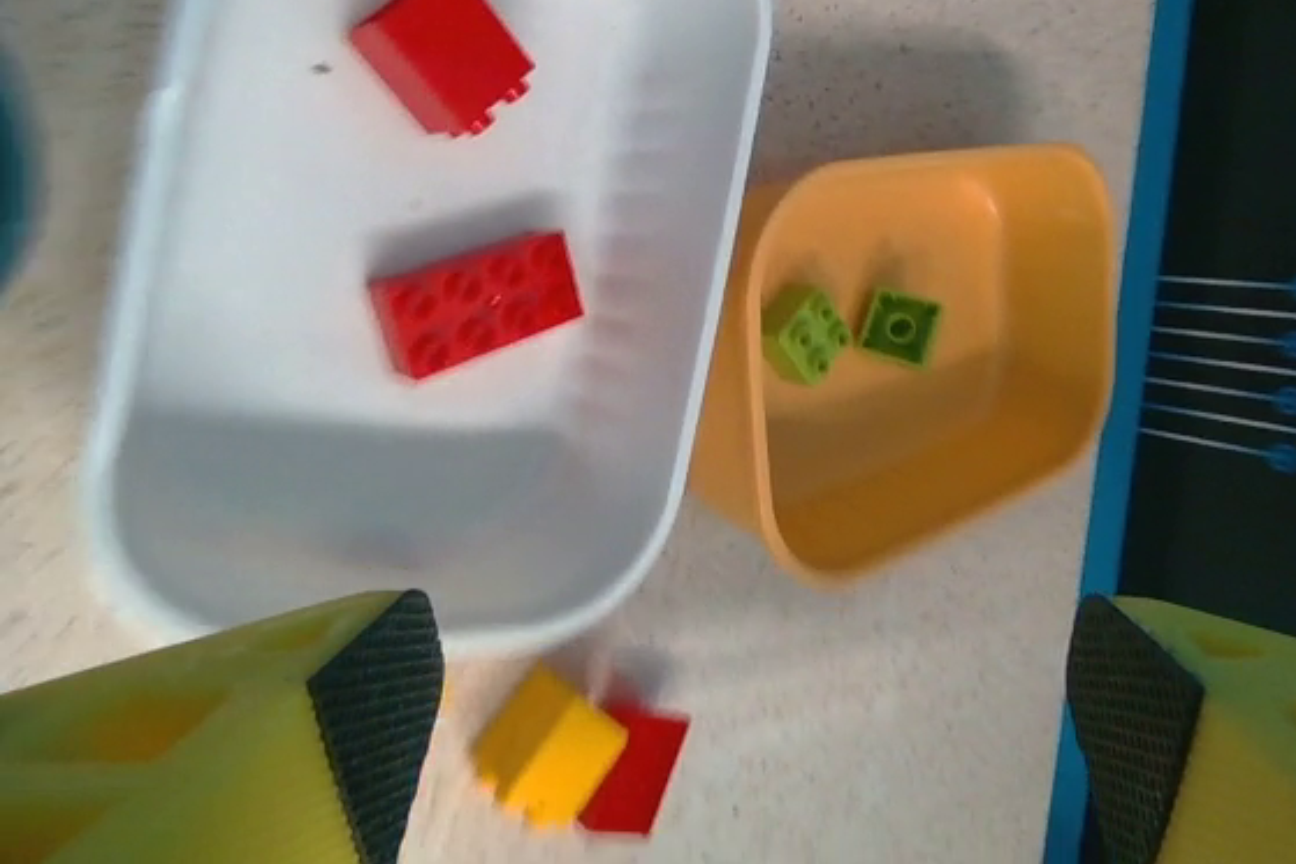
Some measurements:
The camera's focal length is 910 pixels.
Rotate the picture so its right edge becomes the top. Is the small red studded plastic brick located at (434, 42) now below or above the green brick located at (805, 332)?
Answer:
below
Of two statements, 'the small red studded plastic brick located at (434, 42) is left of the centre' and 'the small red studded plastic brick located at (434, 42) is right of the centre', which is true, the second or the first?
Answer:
the first
